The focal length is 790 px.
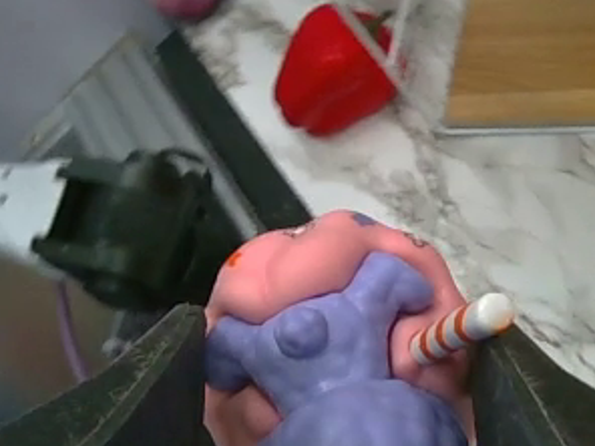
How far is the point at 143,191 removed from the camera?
0.47m

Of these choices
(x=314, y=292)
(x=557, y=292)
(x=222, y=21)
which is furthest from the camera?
(x=222, y=21)

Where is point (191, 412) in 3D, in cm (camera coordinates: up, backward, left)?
(-2.9, -12.2, 1.6)

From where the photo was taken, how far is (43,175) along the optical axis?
19.10 inches

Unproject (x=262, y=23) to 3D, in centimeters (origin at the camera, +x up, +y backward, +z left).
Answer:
(16.7, -66.3, 2.8)

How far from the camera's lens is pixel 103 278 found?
464mm

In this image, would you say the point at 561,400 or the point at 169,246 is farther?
the point at 169,246

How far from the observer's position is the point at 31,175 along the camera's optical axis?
488mm

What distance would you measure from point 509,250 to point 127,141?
0.37 meters

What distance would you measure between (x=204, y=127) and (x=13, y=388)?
259 millimetres

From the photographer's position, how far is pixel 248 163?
61.5 cm

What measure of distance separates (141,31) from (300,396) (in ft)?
2.19

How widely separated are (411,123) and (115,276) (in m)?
0.22

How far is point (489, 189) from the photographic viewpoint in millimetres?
492

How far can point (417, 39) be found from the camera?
0.57 m

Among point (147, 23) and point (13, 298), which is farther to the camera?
point (147, 23)

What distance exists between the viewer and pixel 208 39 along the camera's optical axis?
2.271 feet

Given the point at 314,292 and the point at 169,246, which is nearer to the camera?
the point at 314,292

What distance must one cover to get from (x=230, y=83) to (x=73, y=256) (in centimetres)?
24.8

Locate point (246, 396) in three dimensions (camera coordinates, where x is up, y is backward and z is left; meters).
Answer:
(-0.031, -0.142, 0.009)

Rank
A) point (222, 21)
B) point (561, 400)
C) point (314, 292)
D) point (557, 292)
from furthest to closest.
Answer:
point (222, 21), point (557, 292), point (314, 292), point (561, 400)

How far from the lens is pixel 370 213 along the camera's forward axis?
1.753 feet
